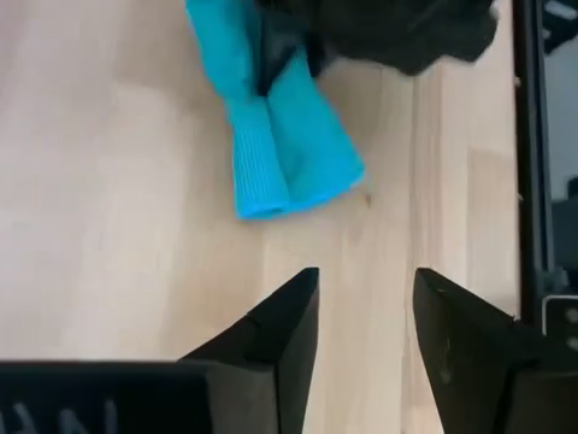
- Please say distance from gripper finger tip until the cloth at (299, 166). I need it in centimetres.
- I'd put it at 12.6 centimetres.
